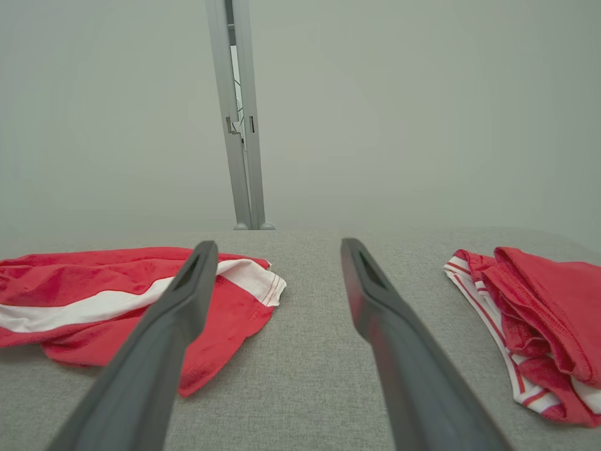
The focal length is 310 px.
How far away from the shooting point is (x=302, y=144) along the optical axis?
69.2cm

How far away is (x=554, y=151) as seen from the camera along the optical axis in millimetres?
682

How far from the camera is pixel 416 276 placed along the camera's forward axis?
0.352 meters

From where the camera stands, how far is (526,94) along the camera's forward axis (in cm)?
63.7

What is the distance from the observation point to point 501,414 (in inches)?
8.51

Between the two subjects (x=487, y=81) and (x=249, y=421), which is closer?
(x=249, y=421)

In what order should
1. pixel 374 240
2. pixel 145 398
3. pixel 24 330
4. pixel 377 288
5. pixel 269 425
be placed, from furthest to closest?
pixel 374 240 > pixel 24 330 > pixel 269 425 > pixel 377 288 > pixel 145 398

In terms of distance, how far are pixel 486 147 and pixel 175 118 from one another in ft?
2.206

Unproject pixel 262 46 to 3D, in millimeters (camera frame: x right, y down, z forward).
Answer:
(-75, -360, 610)

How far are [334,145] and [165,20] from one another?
430 mm

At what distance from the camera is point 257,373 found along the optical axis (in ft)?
0.780

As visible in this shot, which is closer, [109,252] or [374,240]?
[109,252]

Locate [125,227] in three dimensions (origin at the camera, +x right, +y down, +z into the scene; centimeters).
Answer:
(-47.2, 0.6, 79.4)

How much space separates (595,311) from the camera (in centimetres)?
25.6

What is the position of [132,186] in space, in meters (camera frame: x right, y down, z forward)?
(-0.425, -0.099, 0.744)

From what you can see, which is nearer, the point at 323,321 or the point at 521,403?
the point at 521,403

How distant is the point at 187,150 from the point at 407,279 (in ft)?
1.868

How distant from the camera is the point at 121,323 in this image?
0.773 ft

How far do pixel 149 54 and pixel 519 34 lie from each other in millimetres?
720

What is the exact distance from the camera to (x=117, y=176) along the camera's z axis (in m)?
0.735

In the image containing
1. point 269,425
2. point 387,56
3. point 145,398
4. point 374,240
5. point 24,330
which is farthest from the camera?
point 387,56

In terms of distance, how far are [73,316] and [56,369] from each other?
4.6 cm

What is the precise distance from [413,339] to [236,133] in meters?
0.679
